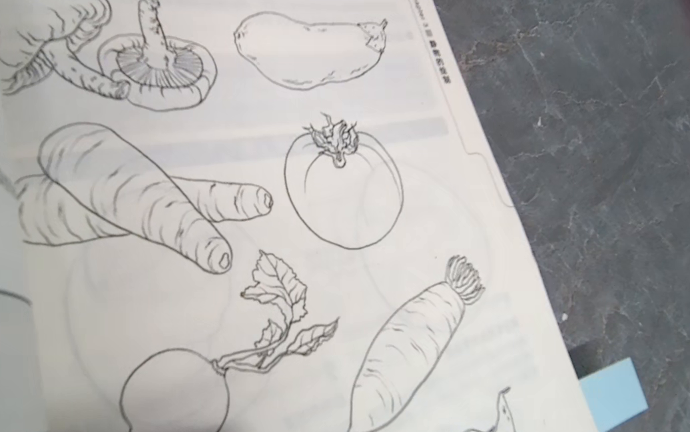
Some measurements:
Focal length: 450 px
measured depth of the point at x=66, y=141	0.101m
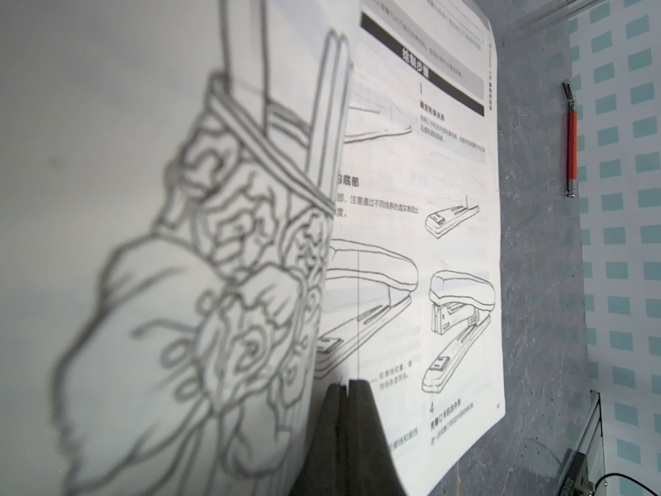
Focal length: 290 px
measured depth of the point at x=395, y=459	0.126m
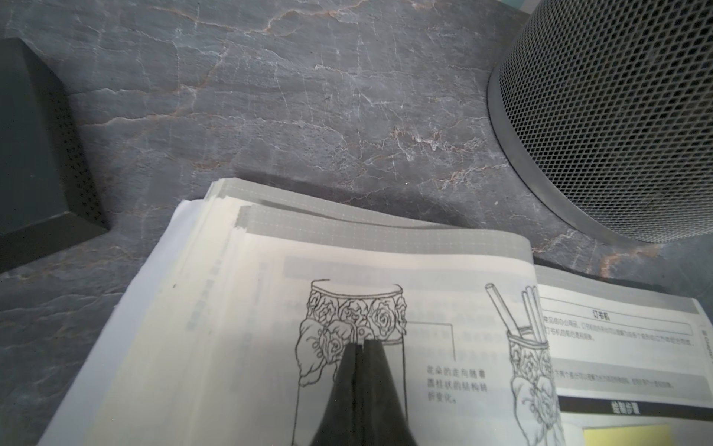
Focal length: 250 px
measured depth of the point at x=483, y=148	0.212m
